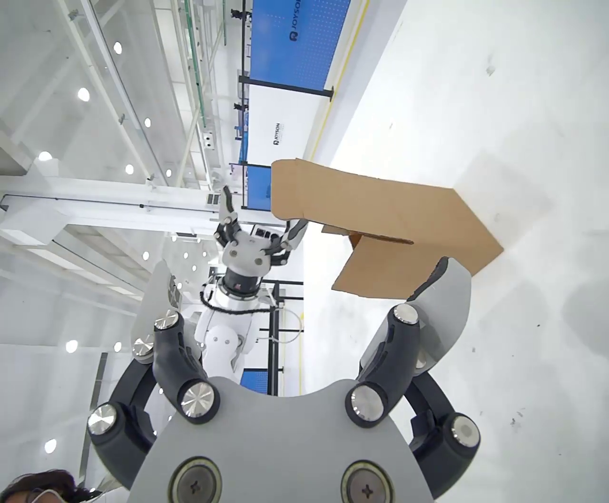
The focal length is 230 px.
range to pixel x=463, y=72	0.212 meters
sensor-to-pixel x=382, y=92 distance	0.373 meters
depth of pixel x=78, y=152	3.357 meters
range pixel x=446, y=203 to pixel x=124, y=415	0.246 meters
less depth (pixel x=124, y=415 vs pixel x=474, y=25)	pixel x=124, y=415
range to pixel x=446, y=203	0.199 meters
